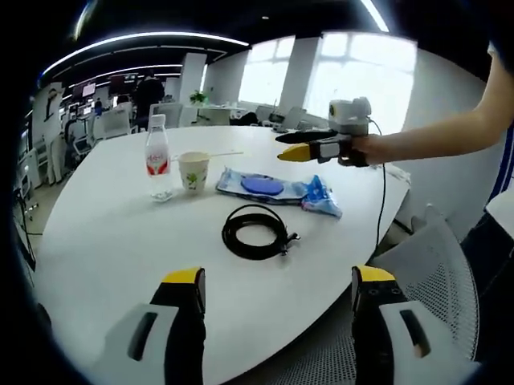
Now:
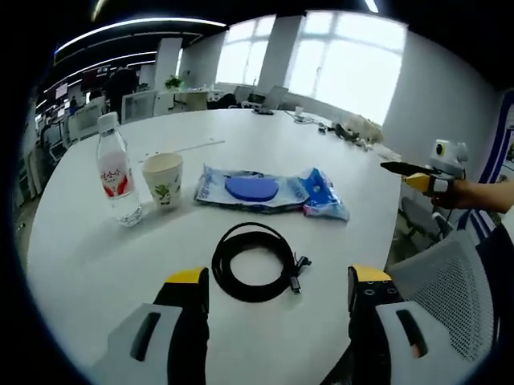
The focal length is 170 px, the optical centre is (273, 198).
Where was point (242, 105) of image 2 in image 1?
[263, 124]
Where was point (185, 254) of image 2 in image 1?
[203, 223]
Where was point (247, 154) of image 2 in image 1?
[262, 163]
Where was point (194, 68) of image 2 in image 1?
[218, 85]
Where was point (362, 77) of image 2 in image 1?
[376, 98]
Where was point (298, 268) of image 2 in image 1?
[288, 240]
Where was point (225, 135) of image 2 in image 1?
[244, 148]
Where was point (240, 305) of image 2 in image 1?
[239, 260]
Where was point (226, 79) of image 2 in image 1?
[249, 98]
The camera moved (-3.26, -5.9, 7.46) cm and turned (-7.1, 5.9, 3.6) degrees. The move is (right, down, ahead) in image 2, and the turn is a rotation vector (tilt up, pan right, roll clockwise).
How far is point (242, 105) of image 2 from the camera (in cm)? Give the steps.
Same point in image 1: (263, 124)
Lens distortion: too large to triangulate
Depth by eye ≈ 222.4 cm
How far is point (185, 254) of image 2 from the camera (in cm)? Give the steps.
Same point in image 1: (203, 223)
Lens distortion: too large to triangulate
Depth by eye ≈ 20.2 cm
